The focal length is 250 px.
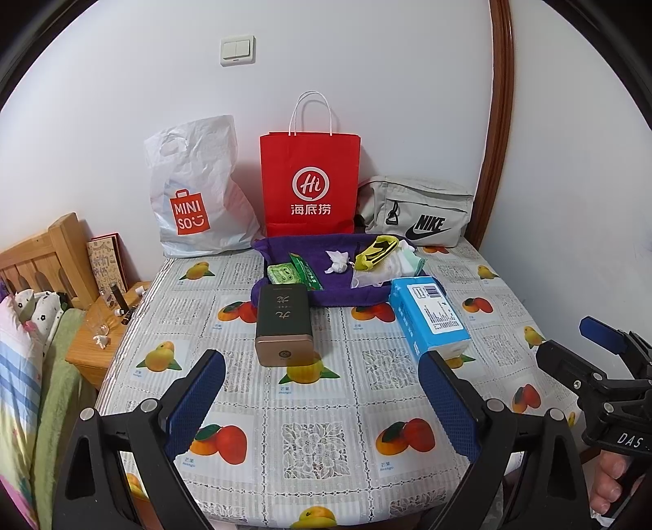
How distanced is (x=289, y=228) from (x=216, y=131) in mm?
305

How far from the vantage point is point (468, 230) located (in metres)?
0.822

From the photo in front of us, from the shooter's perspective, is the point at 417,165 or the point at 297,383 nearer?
the point at 297,383

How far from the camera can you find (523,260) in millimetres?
595

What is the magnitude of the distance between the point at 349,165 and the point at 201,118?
0.418 m

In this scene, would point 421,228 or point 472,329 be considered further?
point 421,228

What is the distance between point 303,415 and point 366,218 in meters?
0.510

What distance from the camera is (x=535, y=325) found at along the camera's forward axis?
430 mm

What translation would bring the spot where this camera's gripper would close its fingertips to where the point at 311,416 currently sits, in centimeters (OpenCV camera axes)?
(-1.3, 14.1, 16.7)

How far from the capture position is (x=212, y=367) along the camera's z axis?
9.6 centimetres

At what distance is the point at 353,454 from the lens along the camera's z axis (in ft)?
0.843

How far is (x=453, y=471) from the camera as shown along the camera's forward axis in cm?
22.5

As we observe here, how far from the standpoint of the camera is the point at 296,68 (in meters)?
0.462

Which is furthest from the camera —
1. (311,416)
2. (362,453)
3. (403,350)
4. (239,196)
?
(239,196)

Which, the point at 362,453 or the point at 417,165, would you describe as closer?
the point at 362,453

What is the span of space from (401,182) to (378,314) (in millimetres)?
352

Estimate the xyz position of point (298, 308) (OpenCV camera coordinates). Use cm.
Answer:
(-3.4, 3.7, 37.1)

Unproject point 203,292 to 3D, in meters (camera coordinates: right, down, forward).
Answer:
(-0.242, 0.019, 0.475)

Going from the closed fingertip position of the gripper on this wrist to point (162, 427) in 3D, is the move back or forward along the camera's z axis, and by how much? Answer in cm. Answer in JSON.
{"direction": "back", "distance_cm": 7.2}

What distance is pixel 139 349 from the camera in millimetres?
346

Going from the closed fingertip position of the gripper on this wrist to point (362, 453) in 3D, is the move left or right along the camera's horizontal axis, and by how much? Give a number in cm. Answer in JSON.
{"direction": "right", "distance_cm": 5.2}

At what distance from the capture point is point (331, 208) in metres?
0.594

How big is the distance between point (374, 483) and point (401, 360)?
0.663ft

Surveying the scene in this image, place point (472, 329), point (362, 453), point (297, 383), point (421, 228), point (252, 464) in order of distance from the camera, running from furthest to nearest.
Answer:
point (421, 228), point (472, 329), point (297, 383), point (362, 453), point (252, 464)

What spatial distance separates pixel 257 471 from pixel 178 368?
20.2 centimetres

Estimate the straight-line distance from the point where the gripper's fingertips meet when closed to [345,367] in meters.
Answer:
0.256

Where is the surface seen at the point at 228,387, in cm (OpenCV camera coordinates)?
(-13.4, 14.9, 32.0)
